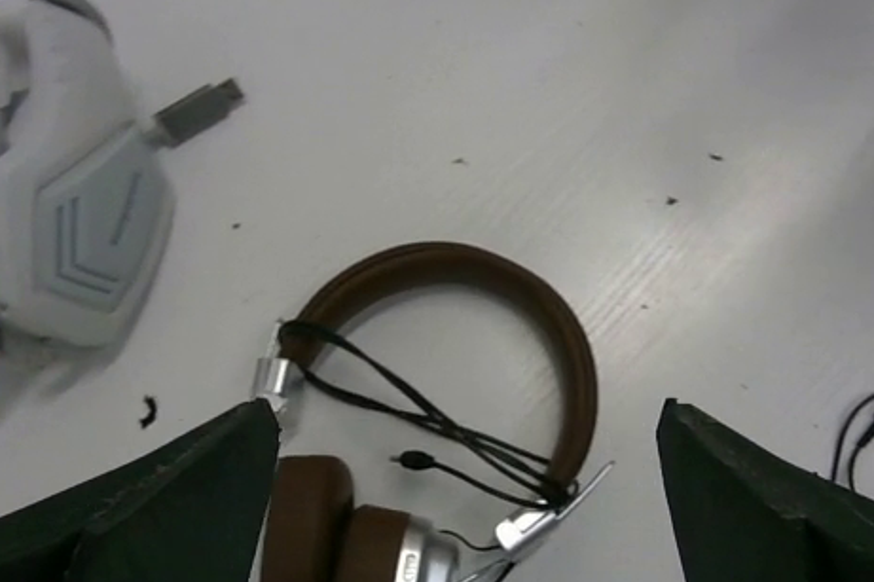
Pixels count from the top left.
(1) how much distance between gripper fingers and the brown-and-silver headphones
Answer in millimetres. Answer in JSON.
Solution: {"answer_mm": 162}
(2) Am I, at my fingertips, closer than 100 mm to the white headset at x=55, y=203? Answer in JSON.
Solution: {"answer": false}
